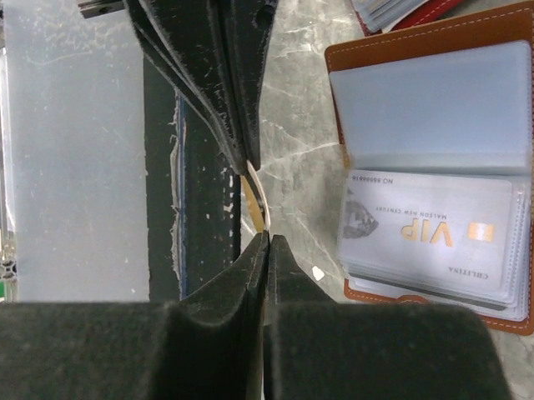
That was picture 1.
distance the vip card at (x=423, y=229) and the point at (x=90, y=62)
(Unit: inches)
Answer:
roughly 16.1 inches
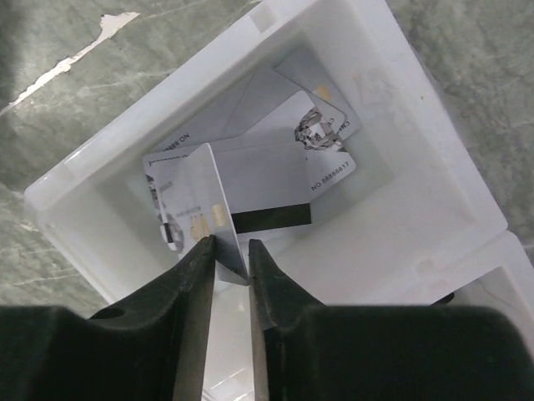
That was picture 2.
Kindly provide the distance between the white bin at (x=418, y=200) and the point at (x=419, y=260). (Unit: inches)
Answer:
roughly 1.6 inches
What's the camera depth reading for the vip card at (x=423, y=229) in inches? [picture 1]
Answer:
roughly 7.5 inches
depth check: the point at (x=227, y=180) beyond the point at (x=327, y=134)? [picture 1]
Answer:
yes
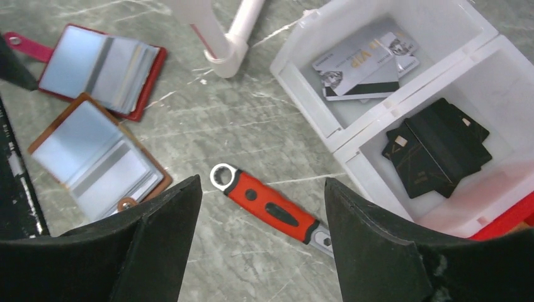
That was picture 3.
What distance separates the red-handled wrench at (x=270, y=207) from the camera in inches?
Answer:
roughly 11.7 inches
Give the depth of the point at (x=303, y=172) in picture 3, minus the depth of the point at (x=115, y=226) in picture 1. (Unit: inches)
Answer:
-3.5 inches
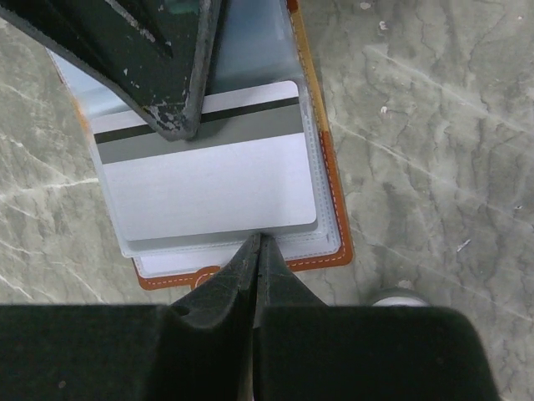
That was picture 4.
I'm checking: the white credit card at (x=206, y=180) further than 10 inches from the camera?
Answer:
no
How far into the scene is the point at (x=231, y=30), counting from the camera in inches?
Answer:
roughly 4.9 inches
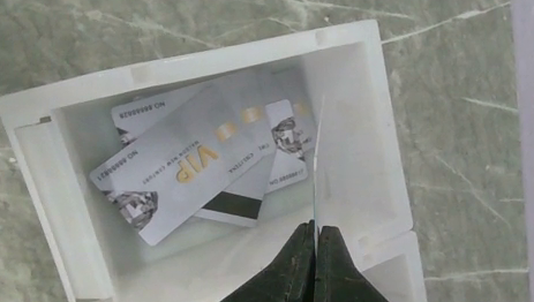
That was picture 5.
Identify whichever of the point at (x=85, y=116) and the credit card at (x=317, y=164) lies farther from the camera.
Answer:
the credit card at (x=317, y=164)
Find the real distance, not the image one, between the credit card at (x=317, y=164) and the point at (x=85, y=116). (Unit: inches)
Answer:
roughly 5.7 inches
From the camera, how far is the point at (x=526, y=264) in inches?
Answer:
roughly 17.1 inches
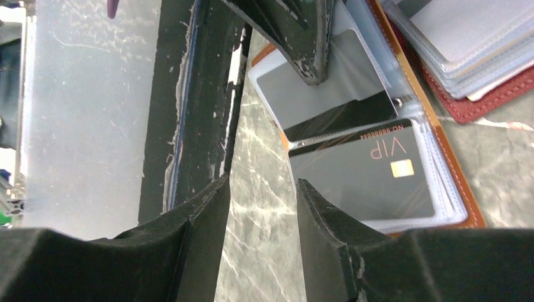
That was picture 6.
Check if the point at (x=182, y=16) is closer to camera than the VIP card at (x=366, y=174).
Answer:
no
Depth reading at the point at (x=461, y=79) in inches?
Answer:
roughly 5.4 inches
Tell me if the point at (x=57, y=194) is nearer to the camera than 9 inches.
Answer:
no
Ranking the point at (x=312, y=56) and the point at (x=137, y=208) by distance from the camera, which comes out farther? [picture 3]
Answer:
the point at (x=312, y=56)
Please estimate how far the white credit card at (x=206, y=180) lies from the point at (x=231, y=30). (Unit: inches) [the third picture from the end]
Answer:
roughly 2.2 inches
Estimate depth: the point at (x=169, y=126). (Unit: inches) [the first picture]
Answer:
roughly 13.2 inches
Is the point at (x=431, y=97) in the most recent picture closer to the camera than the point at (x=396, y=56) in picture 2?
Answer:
no
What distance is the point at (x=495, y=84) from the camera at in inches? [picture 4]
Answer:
roughly 4.8 inches
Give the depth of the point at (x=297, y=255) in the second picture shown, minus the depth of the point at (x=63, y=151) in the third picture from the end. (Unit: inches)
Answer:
1.8 inches
